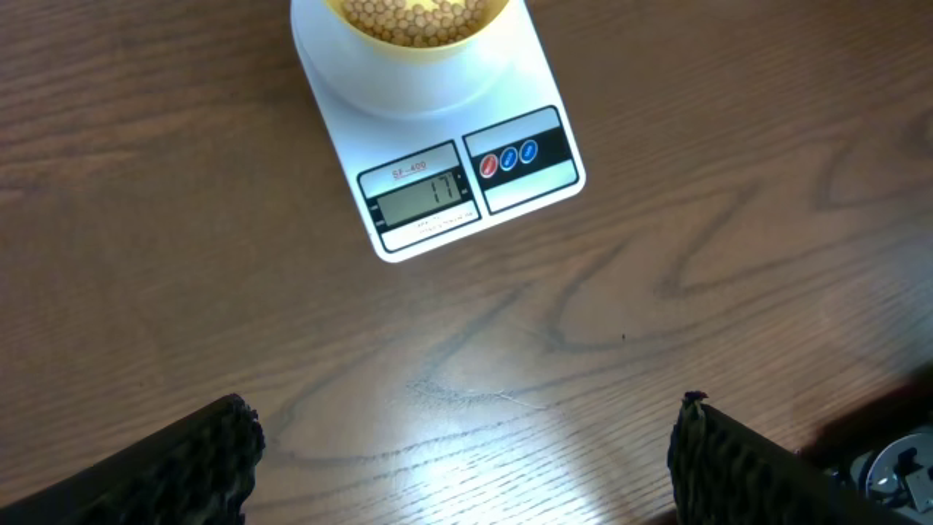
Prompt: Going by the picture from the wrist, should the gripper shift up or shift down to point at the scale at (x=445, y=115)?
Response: Up

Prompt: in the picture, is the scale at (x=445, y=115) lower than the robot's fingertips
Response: No

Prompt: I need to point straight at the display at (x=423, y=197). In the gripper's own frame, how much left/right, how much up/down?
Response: Left: 1.2 inches and down: 1.0 inches

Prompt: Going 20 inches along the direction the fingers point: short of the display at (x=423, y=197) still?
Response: No

